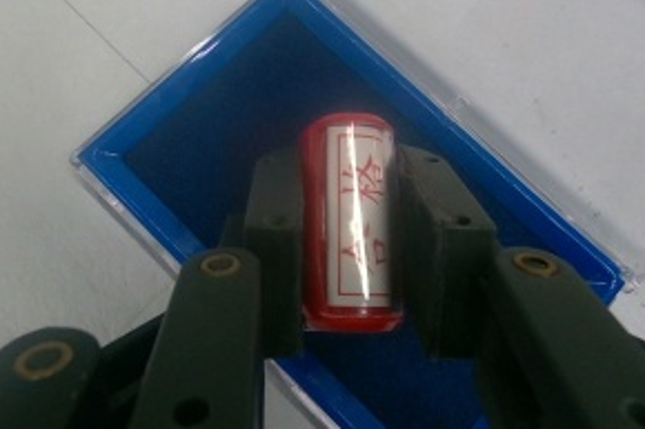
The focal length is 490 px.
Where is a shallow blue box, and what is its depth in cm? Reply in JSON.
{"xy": [285, 67], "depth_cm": 14.4}
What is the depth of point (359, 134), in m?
0.094
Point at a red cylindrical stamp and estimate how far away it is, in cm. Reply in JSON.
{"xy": [345, 145], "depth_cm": 9.3}
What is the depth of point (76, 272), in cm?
14.0
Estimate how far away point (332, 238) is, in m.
0.087
